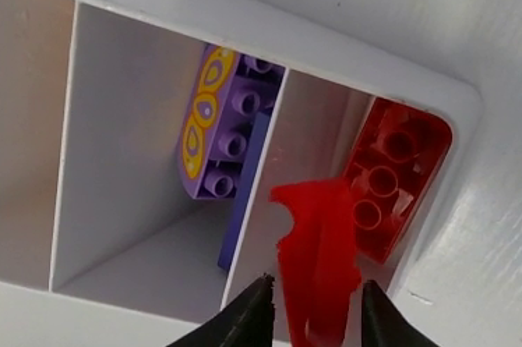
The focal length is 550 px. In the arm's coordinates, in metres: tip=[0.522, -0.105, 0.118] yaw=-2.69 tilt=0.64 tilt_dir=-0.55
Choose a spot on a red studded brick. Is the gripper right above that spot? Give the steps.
Red studded brick: pixel (388, 173)
Where the gripper would land: (315, 289)
Error right in the image ≈ 0.001 m
Error up in the image ≈ 0.017 m
Image right, in the arm's axes = (cos(yaw), sin(yaw)) = (cos(-2.69), sin(-2.69)) = (-0.900, -0.436)
Image up, in the arm's axes = (-sin(yaw), cos(yaw)) = (0.436, -0.900)
Move = error right × image right + error up × image up = 0.001 × (-0.900, -0.436) + 0.017 × (0.436, -0.900) = (0.007, -0.016) m
New position = tip + move = (0.522, -0.105) + (0.007, -0.016) = (0.529, -0.121) m
Length of the move = √(0.007² + (-0.016)²) = 0.017 m
Lined up (within 0.02 m)? 0.017 < 0.02, so yes
